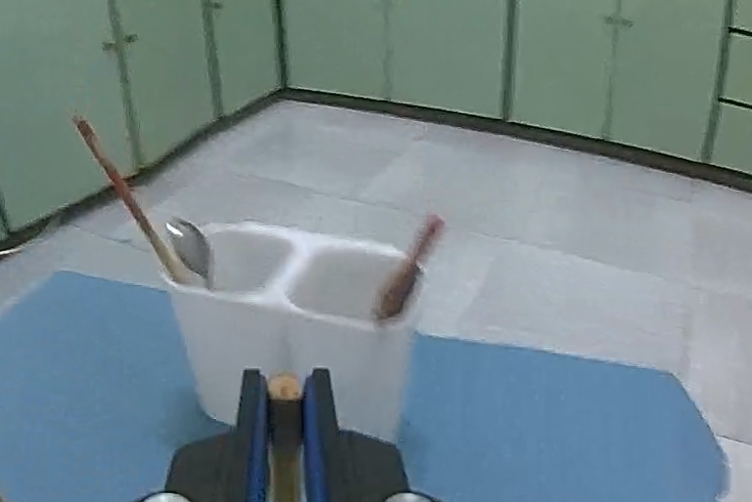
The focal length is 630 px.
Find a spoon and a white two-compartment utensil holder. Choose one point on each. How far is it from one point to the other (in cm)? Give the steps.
Spoon: pixel (192, 248), depth ≈ 39.1 cm
White two-compartment utensil holder: pixel (296, 329), depth ≈ 34.0 cm
Gap in the image plane ≈ 7.7 cm
Depth gap = 39.1 - 34.0 = 5.1 cm
Total distance = √(gap in the image plane² + depth gap²) = √(7.7² + 5.1²) = 9.2 cm
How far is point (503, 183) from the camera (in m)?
1.79
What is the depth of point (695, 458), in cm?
34.9
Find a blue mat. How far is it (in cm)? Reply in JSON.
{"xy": [537, 467], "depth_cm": 36.6}
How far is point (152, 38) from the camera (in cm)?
184.6
